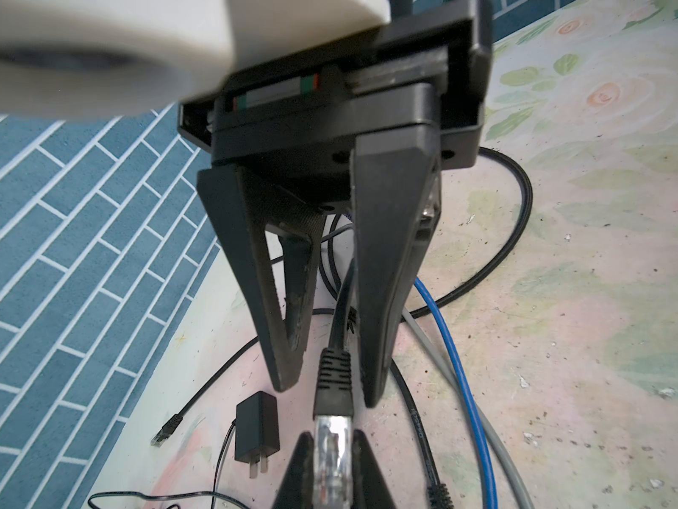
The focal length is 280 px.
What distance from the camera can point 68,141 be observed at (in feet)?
1.446

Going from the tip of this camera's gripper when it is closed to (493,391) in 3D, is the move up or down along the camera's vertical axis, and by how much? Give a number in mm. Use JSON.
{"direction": "down", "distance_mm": 30}

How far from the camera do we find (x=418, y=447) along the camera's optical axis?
196 mm

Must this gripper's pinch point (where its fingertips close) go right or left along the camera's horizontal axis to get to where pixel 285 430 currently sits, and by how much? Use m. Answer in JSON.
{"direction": "left", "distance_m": 0.048}

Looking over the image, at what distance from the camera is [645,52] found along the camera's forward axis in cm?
29.8

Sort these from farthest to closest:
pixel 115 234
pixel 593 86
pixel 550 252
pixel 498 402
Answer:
pixel 115 234
pixel 593 86
pixel 550 252
pixel 498 402

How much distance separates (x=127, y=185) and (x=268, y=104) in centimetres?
54.4

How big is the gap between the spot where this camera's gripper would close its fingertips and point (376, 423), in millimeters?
153

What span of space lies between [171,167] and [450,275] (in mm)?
559

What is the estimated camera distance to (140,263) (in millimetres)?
497

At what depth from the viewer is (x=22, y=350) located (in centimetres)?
36.3

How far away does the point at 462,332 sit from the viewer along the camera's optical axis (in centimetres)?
22.8

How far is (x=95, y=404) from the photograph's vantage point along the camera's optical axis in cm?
41.7

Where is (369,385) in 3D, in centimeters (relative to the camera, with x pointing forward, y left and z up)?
(9.5, -1.0, -4.2)

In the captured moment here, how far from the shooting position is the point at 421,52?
0.076 meters

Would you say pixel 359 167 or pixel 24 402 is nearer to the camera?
pixel 359 167

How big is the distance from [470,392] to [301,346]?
5.36 inches

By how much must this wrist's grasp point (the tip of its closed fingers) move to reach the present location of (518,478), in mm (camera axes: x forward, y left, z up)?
(69, -108, -63)

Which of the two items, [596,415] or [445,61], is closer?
[445,61]

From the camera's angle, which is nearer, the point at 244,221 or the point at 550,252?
the point at 244,221

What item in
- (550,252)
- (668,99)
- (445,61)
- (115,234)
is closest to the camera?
(445,61)

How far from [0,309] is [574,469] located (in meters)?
0.612

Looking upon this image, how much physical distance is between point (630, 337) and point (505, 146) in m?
0.214

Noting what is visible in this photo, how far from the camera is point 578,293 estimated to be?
0.202 metres

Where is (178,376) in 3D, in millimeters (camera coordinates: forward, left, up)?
(412, 245, -174)

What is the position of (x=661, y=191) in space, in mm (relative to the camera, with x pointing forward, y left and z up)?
(215, -229, 41)

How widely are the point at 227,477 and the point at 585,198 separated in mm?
400
